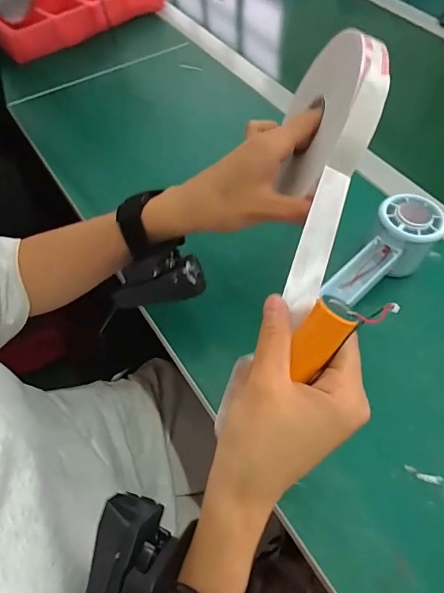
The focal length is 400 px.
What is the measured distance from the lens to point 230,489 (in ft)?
0.649

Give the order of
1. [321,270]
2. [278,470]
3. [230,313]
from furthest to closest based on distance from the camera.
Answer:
[230,313]
[321,270]
[278,470]

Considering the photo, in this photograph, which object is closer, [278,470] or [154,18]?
[278,470]

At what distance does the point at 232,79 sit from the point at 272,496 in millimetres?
557

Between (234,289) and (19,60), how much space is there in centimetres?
48.8

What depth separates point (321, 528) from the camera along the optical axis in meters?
0.284

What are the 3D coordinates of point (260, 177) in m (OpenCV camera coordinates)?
(0.026, -0.080, 0.270)

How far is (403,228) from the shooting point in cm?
35.3

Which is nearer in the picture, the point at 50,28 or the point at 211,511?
the point at 211,511

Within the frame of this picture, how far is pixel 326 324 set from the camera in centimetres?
19.9

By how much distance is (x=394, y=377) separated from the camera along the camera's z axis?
1.153 feet

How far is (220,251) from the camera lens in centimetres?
39.9

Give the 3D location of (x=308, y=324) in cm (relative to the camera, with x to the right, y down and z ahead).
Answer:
(4.3, 1.4, 20.4)

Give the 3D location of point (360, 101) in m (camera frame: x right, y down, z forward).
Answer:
(0.081, -0.115, 0.235)

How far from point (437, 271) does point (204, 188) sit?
0.262 m

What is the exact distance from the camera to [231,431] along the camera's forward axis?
0.648 feet

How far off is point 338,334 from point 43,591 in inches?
8.11

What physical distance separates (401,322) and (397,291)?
3.1 cm

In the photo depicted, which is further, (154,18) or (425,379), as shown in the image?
(154,18)

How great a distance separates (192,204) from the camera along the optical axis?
285mm

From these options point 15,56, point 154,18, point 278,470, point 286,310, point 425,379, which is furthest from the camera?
point 154,18

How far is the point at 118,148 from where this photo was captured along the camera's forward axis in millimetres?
559

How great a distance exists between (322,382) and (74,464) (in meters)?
0.265
